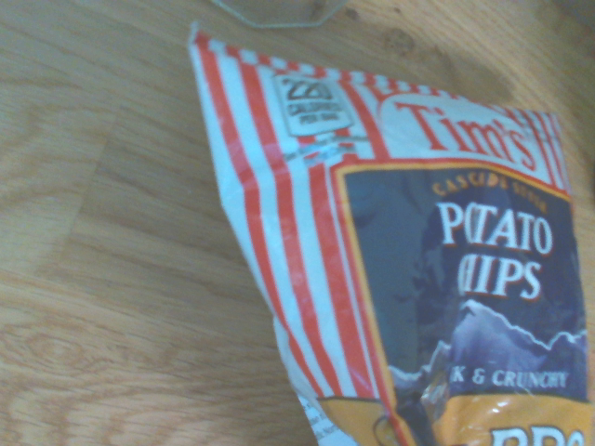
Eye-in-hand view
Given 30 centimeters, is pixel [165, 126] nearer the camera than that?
Yes
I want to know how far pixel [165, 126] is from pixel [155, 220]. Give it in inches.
Approx. 1.1 inches
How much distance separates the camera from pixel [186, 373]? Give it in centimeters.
Approx. 16.0 centimeters
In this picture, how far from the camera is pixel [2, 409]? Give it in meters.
Approx. 0.141 meters
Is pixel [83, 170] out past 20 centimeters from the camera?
No
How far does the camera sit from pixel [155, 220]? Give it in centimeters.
Approx. 15.9 centimeters
